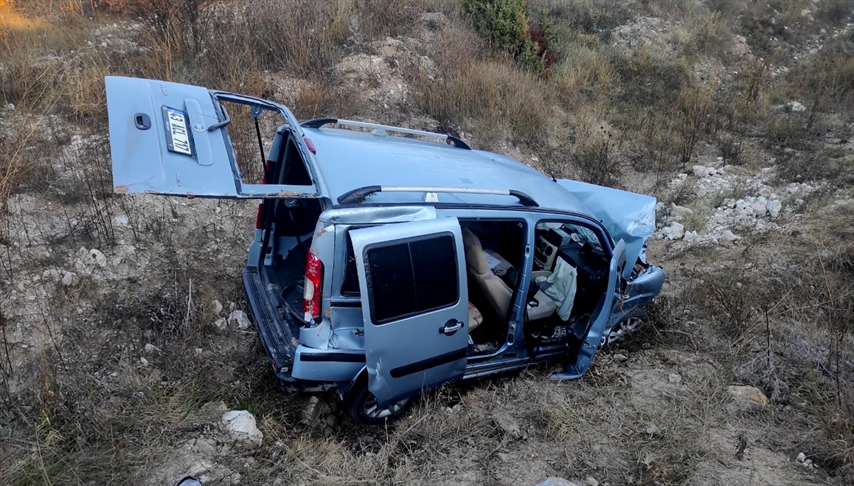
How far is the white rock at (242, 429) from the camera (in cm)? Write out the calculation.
Opposite edges: (223, 414), (261, 444)
Actual size: about 31.4 cm
Apparent size = sqrt((261 - 223)^2 + (444 - 414)^2) = 48 px
Focal length: about 540 px
Depth = focal length * actual size / apparent size = 540 * 31.4 / 48 = 353.2 cm
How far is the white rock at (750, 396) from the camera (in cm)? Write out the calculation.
Opposite edges: (730, 398), (767, 398)
Actual size: about 28.3 cm
Apparent size = 767 - 730 = 37 px
Depth = focal length * actual size / apparent size = 540 * 28.3 / 37 = 413.0 cm
